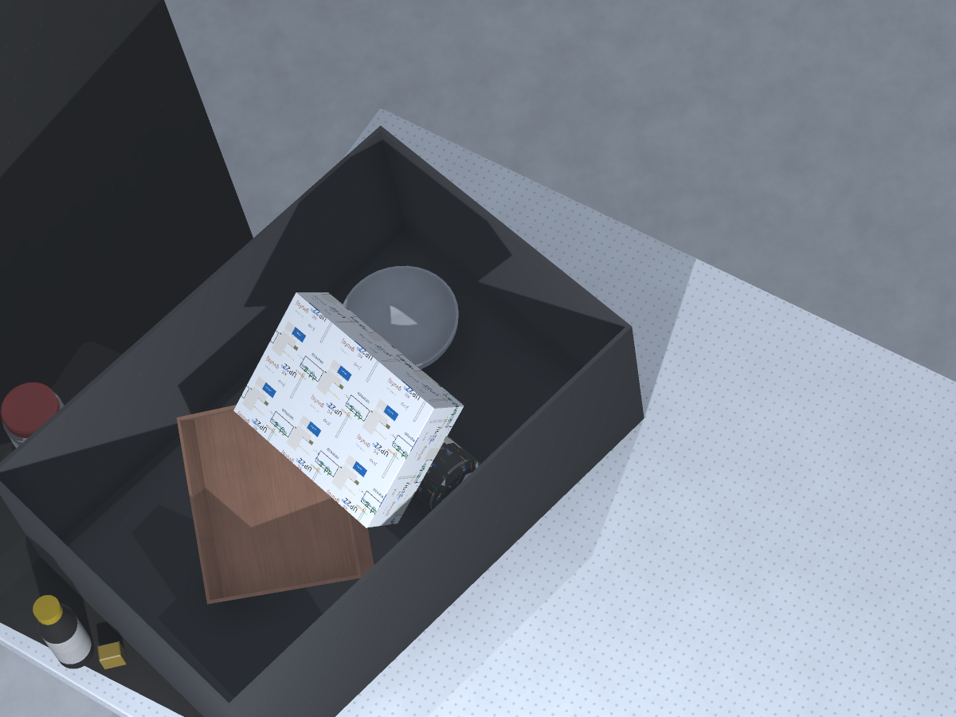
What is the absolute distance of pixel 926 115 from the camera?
3988 mm

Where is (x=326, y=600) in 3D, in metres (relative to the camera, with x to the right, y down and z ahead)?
(-0.172, 0.275, 2.902)

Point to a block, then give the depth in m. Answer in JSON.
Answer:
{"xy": [111, 655], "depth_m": 2.873}

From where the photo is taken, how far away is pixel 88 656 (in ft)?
9.502

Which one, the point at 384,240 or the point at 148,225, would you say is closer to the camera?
the point at 384,240

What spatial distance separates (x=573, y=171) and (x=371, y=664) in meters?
1.376

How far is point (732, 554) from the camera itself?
9.430 ft

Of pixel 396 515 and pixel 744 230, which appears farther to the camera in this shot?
pixel 744 230

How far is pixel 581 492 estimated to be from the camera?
293.3 centimetres

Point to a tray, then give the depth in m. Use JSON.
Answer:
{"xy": [262, 514], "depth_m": 2.886}

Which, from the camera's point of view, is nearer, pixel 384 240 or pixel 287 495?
pixel 287 495

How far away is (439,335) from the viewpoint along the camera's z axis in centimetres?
304.1

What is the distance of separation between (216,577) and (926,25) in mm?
1728

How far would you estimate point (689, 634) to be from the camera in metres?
2.835

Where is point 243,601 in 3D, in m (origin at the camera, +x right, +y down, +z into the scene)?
(-0.268, 0.278, 2.914)

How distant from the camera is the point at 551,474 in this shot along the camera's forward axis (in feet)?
9.405

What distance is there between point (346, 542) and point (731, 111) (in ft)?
4.744

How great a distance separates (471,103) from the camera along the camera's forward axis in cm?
409.9

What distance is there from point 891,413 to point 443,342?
20.88 inches
